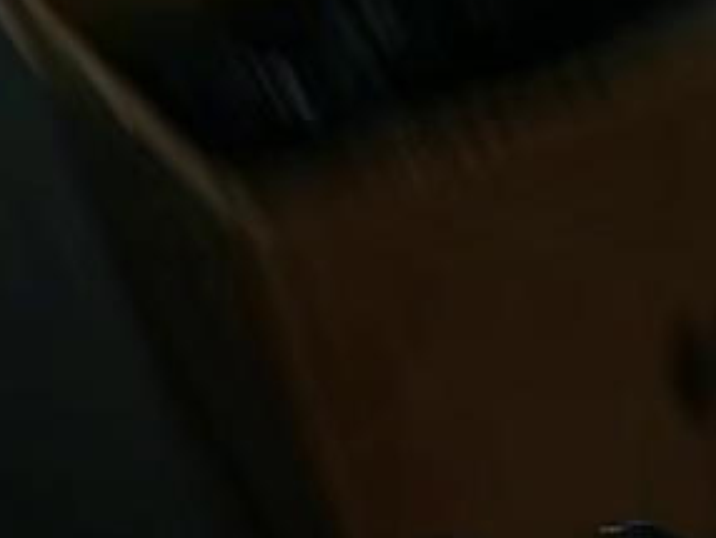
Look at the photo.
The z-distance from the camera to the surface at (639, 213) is 25 cm.
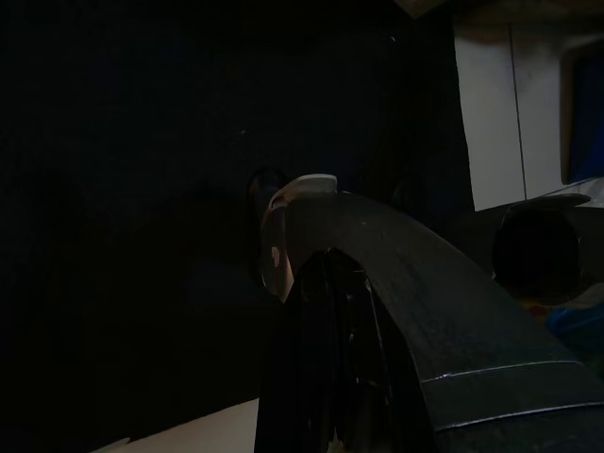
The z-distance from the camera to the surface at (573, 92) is 76 cm.
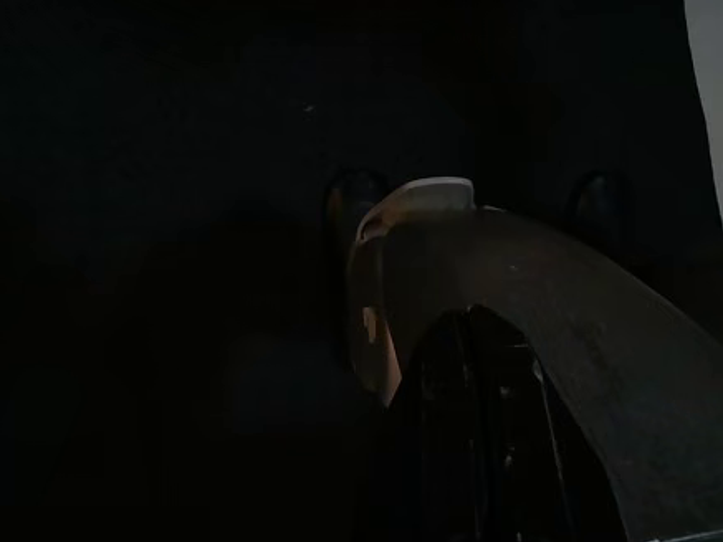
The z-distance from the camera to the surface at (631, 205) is 68 cm.
